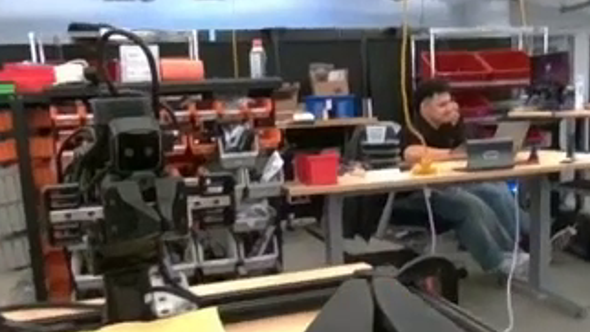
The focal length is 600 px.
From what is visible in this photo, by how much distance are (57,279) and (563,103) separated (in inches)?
134.46

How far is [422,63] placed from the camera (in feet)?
15.84

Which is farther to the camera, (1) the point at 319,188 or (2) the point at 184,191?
(1) the point at 319,188

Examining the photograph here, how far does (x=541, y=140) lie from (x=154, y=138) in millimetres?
3887

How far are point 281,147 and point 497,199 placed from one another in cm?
135.0

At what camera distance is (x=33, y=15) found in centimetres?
534.0

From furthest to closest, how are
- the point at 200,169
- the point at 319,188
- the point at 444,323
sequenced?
the point at 319,188 > the point at 200,169 > the point at 444,323

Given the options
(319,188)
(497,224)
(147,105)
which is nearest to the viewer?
(147,105)

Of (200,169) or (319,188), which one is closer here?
(200,169)

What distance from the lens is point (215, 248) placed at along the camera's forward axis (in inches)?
93.74

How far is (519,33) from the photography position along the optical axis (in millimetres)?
5272

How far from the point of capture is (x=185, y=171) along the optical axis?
2.33 metres

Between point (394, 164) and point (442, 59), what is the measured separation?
6.940 feet

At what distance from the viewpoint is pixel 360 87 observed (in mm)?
4755

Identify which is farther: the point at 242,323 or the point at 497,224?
the point at 497,224

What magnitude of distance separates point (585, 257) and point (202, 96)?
2850 millimetres

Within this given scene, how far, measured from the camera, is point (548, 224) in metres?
3.18

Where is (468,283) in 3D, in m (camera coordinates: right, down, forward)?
(1.030, 0.699, 3.470)

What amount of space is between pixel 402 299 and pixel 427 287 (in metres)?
0.75

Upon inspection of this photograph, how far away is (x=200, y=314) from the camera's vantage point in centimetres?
69.9

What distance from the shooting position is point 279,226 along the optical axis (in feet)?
7.98

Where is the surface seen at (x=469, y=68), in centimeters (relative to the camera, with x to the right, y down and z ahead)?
(138.4, -76.2, 470.8)

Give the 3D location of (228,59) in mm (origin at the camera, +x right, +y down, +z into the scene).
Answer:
(-464, -735, 4206)
